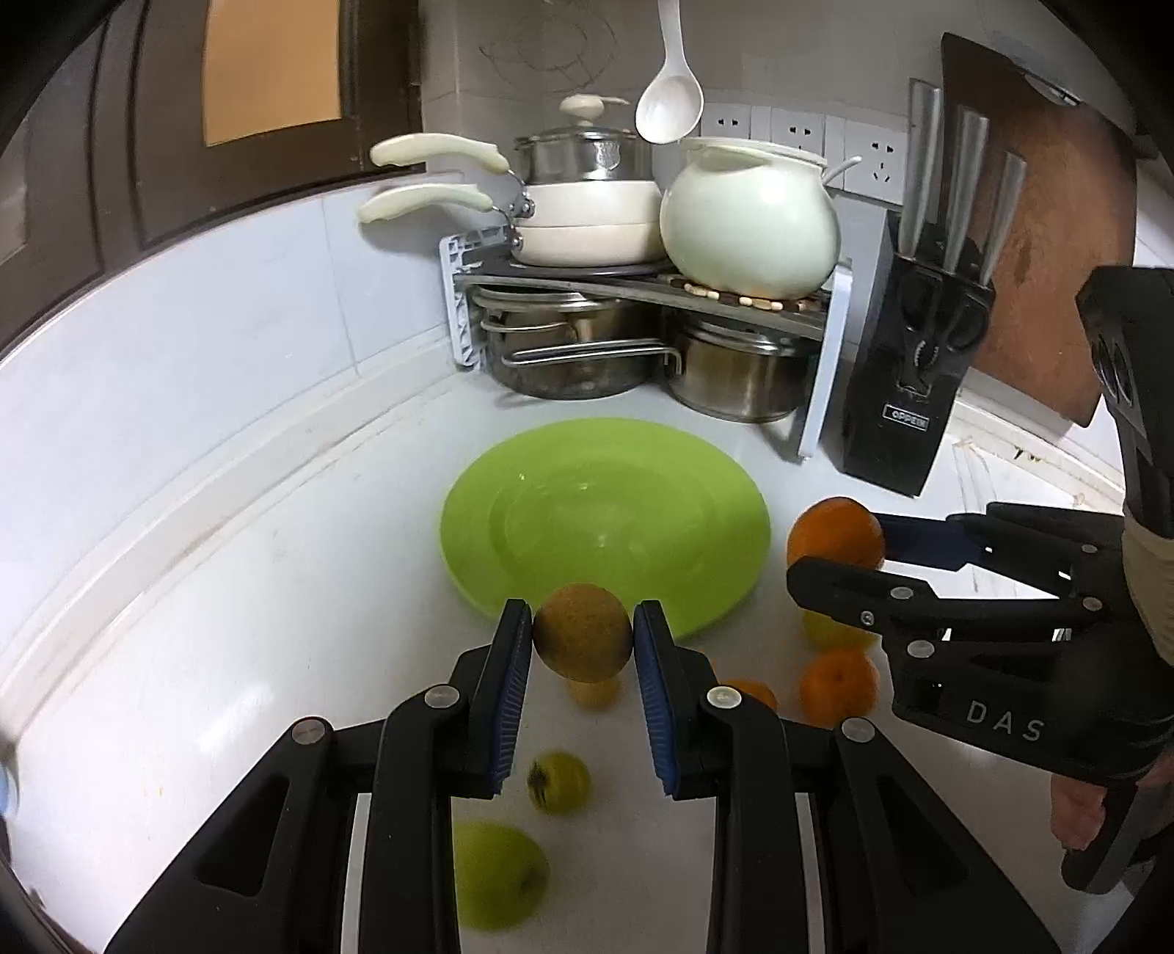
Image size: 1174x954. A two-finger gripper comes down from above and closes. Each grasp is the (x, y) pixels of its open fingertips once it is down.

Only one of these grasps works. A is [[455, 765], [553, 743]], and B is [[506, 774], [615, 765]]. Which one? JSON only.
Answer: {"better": "B", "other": "slips"}

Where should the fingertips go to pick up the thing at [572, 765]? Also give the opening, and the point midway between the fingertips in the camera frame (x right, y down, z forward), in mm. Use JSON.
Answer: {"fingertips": [[510, 801], [613, 774]], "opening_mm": 49, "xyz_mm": [-9, 131, 172]}

